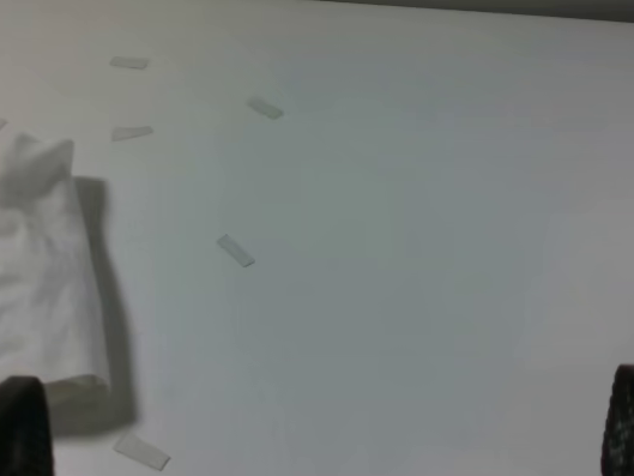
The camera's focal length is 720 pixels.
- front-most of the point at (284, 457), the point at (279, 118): the point at (284, 457)
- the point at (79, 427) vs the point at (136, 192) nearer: the point at (79, 427)
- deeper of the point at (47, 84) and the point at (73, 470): the point at (47, 84)
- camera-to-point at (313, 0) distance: 67cm
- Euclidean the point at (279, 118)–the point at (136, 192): 13cm
